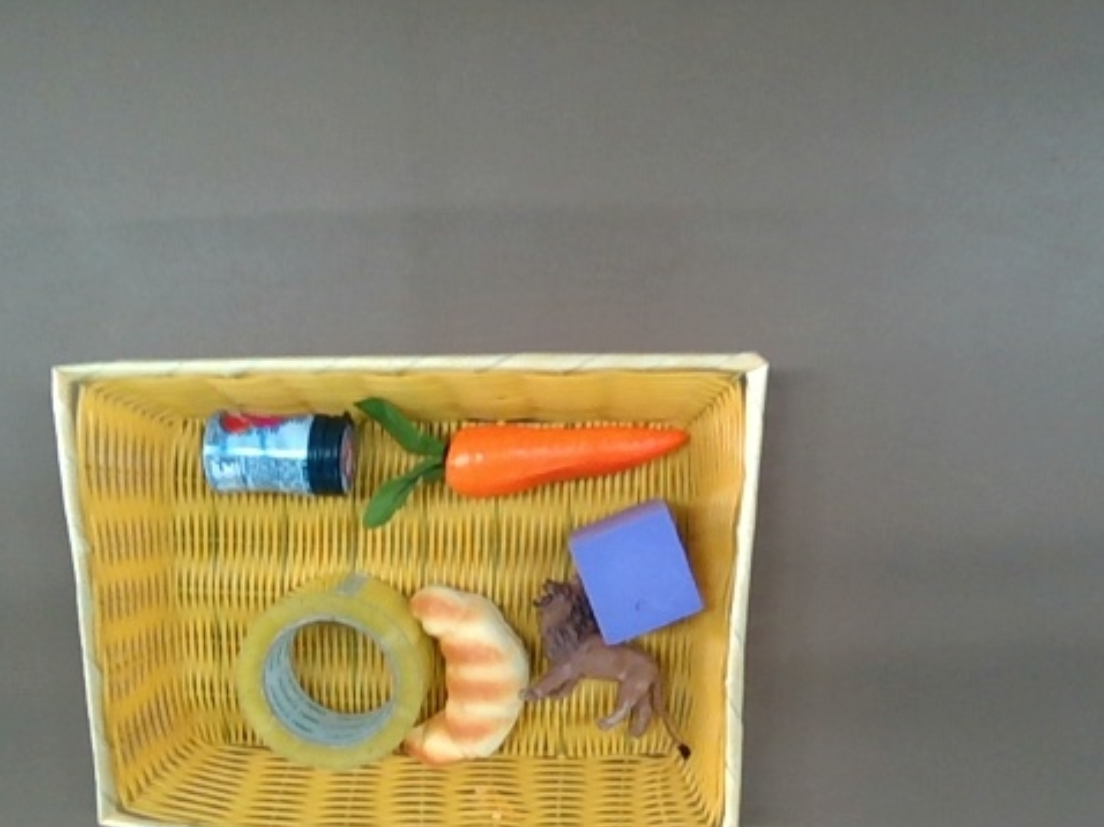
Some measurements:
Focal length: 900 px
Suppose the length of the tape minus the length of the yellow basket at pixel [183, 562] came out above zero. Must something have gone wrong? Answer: yes
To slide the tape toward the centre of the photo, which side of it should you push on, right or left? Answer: left
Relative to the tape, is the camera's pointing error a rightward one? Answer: yes
